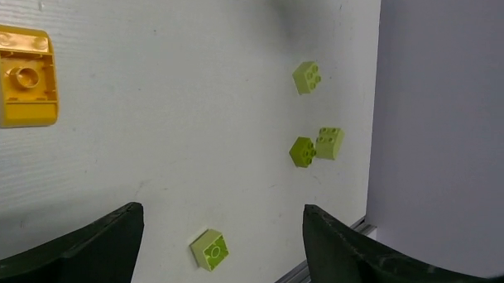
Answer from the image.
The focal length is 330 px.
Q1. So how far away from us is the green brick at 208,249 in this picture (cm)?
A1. Its depth is about 35.2 cm.

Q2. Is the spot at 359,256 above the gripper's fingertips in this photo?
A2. No.

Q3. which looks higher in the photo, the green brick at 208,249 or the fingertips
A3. In the photo, the fingertips appear higher than the green brick at 208,249.

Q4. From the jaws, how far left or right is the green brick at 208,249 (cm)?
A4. Maybe 2.1 cm to the left.

